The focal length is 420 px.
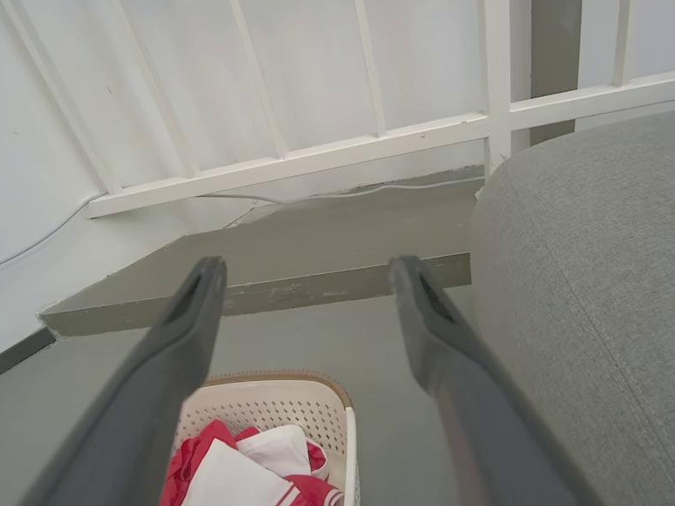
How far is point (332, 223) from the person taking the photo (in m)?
0.946

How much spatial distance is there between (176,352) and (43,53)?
922 mm

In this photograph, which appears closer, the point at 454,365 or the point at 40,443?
the point at 454,365

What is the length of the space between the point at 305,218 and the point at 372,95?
1.136 ft

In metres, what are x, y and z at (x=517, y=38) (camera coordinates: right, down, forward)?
(0.403, -0.478, 0.943)

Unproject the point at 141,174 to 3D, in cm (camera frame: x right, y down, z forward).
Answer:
(-46.4, -18.9, 95.3)

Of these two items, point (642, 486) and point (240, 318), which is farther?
point (240, 318)

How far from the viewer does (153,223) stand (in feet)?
3.333

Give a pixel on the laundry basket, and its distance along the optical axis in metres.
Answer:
[269, 400], 0.558 metres

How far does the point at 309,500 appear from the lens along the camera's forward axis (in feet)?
1.626

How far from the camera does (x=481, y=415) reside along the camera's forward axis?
0.072 m

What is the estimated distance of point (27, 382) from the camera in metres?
0.835

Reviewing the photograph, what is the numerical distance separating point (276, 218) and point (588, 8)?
0.786 meters

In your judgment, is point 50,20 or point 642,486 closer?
point 642,486

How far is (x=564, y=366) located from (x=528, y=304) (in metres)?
0.069

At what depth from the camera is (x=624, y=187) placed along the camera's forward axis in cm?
35.8

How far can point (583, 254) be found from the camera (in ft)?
1.085

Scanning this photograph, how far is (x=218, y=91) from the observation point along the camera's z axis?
97.1 cm
